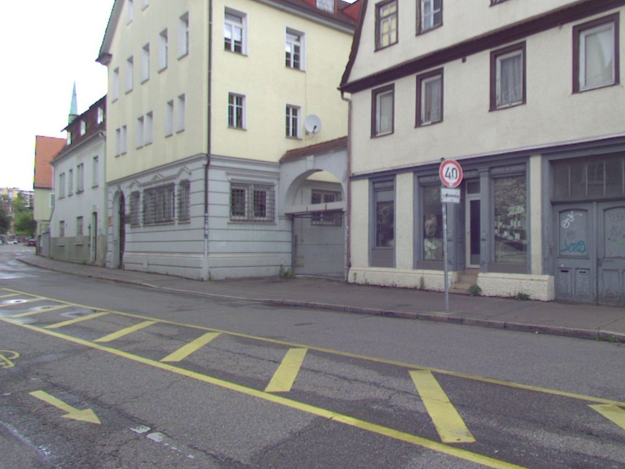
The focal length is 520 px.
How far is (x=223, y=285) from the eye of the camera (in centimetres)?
1836

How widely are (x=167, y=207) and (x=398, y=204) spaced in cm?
1107

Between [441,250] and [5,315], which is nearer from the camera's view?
[5,315]

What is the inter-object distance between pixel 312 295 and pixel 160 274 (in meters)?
10.1

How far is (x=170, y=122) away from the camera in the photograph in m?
22.3

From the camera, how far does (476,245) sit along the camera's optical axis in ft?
47.1

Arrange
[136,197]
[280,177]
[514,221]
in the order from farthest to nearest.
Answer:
1. [136,197]
2. [280,177]
3. [514,221]

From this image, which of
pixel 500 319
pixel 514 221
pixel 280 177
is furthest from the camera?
pixel 280 177

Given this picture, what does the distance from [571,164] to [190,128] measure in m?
13.9

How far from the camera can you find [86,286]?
1948 cm

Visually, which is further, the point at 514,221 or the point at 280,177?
the point at 280,177

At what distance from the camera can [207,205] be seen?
19.6m

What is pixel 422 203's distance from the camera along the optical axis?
15262 mm

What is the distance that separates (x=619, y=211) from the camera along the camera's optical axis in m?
10.7

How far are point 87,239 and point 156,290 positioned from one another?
663 inches

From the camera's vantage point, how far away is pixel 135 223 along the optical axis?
1021 inches

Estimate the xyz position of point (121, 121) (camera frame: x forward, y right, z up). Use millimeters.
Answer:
(27006, -9379, 5449)

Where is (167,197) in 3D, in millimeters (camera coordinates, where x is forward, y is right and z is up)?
(22360, -5941, 1506)

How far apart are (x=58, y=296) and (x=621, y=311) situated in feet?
47.9

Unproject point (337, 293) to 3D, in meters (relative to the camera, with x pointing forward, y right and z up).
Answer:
(14.72, 0.75, -1.64)

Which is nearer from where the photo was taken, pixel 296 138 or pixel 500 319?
pixel 500 319

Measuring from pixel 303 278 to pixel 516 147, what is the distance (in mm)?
10354

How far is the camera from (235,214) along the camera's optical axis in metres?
20.3
